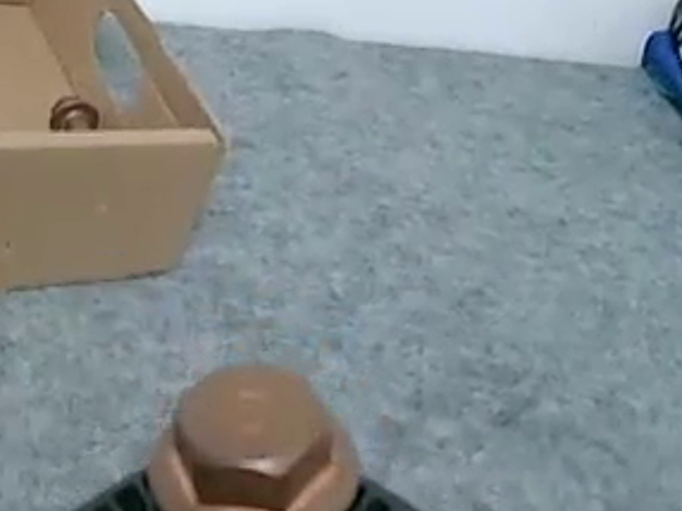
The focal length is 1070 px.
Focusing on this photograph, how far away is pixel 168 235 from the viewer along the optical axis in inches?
15.50

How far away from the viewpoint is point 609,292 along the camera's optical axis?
51.7cm

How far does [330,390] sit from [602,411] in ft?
0.409

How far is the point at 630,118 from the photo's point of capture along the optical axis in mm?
669

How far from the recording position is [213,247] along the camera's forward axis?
0.435 m

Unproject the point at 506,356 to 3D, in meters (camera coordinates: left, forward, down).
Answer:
(-0.070, 0.453, 0.043)

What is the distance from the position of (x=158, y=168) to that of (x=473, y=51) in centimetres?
33.8

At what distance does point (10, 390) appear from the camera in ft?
1.135

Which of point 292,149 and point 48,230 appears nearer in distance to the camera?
point 48,230

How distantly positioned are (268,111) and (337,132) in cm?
3.6

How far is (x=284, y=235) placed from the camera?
0.459m

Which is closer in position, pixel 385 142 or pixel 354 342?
pixel 354 342

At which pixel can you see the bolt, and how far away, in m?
(246,454), 0.111 m

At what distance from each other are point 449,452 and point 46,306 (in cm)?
15.7

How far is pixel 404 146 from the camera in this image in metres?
0.547

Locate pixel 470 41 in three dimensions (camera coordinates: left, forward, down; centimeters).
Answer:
(-7.8, 65.5, -12.8)

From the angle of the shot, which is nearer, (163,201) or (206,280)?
(163,201)

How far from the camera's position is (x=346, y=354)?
419 millimetres
